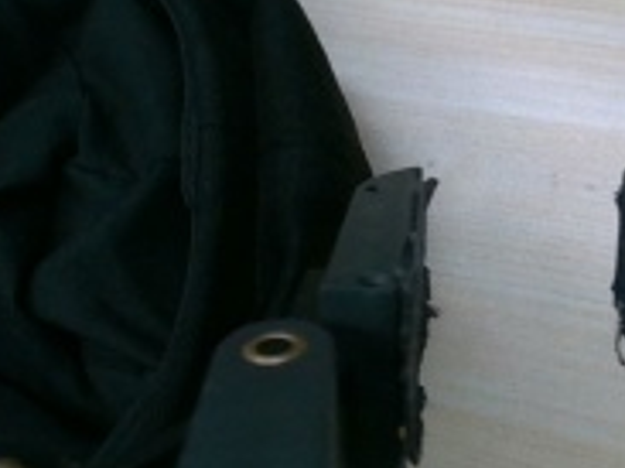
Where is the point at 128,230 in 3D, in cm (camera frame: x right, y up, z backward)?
(-3.8, 0.1, -16.8)

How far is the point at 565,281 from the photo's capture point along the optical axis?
0.179m

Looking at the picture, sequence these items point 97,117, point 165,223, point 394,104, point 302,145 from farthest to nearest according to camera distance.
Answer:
1. point 394,104
2. point 97,117
3. point 165,223
4. point 302,145

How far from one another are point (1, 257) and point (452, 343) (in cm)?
10.2

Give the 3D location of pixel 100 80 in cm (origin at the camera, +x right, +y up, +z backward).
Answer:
(-5.1, 3.9, -19.5)

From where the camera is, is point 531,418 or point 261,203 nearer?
point 261,203

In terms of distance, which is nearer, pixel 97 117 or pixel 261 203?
pixel 261 203

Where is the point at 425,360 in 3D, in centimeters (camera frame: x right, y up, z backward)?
(2.9, -3.1, -18.6)

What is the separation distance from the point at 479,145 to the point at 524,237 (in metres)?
0.030

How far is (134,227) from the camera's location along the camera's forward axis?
0.552 ft

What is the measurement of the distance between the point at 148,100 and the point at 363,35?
7.8 centimetres

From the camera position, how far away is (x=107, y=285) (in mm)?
166

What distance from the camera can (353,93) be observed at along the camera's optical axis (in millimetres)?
224

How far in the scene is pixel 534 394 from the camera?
173 mm

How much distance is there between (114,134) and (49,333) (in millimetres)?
48

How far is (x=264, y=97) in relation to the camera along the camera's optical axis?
15.7 centimetres

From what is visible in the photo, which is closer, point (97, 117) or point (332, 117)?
point (332, 117)

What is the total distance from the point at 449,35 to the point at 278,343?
16.7 cm

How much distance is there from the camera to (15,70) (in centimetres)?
19.9

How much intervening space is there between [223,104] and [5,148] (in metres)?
0.060

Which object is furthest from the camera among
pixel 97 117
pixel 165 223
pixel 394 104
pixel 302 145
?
pixel 394 104

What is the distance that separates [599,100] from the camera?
0.632ft

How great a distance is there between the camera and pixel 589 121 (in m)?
0.192
